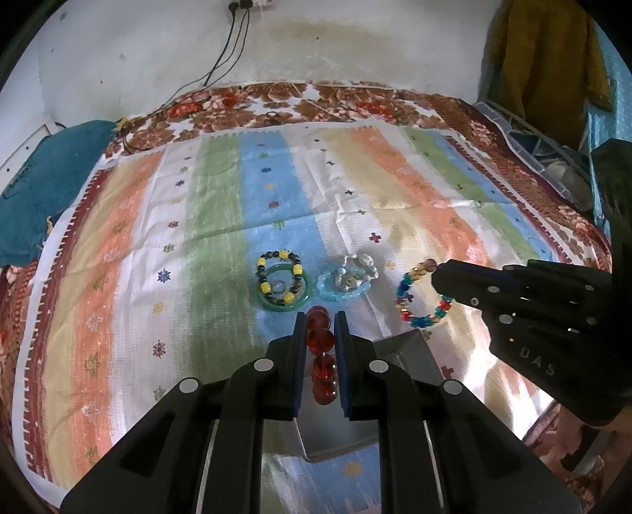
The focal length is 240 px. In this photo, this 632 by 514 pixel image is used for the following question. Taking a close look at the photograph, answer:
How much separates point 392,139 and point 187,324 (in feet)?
2.260

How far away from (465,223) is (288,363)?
48.0 cm

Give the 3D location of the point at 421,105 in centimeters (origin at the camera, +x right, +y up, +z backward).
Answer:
(42.1, 64.7, -79.6)

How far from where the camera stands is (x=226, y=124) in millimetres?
616

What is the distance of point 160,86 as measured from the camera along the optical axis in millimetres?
576

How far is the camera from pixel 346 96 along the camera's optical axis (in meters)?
0.737

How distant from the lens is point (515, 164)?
712 mm

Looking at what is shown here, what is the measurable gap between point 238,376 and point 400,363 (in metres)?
0.227

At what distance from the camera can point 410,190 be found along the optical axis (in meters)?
0.471

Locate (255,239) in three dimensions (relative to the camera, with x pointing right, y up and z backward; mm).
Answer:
(-98, 33, -359)

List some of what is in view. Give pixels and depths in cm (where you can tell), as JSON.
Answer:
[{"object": "yellow garment", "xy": [549, 51]}, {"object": "striped cloth", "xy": [205, 222], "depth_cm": 37.5}, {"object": "blue ring", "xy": [348, 283]}, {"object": "yellow-and-black bracelet", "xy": [281, 277]}, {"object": "multicoloured bracelet", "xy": [423, 295]}]

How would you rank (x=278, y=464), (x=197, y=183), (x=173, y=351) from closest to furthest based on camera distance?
(x=278, y=464) < (x=173, y=351) < (x=197, y=183)

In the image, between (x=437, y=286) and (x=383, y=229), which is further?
(x=383, y=229)

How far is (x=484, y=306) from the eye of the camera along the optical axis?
106 mm

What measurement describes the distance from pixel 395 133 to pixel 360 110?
167 millimetres

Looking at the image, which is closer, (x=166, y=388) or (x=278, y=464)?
(x=278, y=464)

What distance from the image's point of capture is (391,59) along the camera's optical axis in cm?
72.3

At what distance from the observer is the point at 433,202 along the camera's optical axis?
1.495 ft
